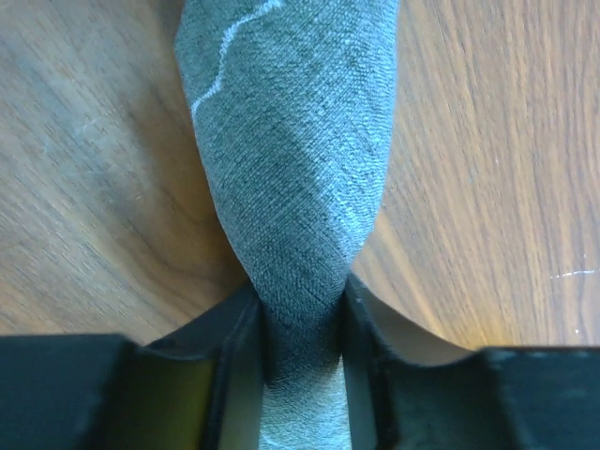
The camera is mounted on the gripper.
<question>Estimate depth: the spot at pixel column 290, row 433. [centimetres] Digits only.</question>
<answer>12.8</answer>
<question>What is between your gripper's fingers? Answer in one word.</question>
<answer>Cloth</answer>
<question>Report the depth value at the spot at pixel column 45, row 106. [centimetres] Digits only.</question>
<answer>10.7</answer>
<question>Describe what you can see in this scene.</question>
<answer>A blue-grey piece of fabric with a lighter line near its top edge runs down the middle of the view and is pinched between two dark gripper fingers. Beneath it is a brown wood-grain surface with a few pale scuffs and scratches.</answer>
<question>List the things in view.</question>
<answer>A blue-grey cloth, a brown wood-grain surface and two dark gripper fingers.</answer>
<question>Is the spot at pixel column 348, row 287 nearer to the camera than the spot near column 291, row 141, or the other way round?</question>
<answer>spot near column 291, row 141</answer>
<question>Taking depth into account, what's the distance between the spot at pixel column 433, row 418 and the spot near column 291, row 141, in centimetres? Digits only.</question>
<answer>6.7</answer>
